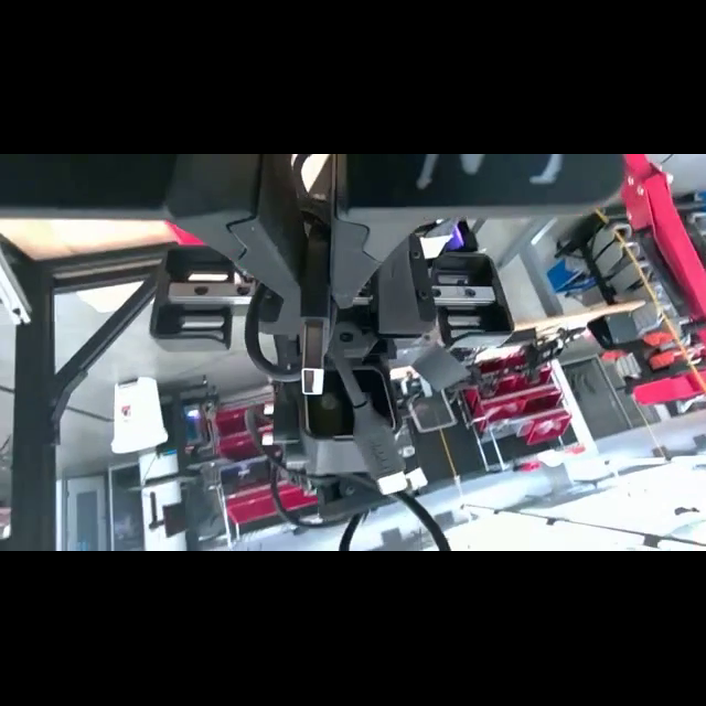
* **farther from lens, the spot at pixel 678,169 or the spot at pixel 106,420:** the spot at pixel 106,420
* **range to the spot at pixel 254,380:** 4.27 meters
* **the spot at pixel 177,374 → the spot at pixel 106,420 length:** 1.15 meters
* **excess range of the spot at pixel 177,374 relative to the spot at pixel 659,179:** 3.21 meters
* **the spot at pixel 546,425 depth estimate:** 4.83 meters
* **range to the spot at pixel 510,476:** 4.92 meters
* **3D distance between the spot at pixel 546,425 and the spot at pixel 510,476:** 0.86 meters
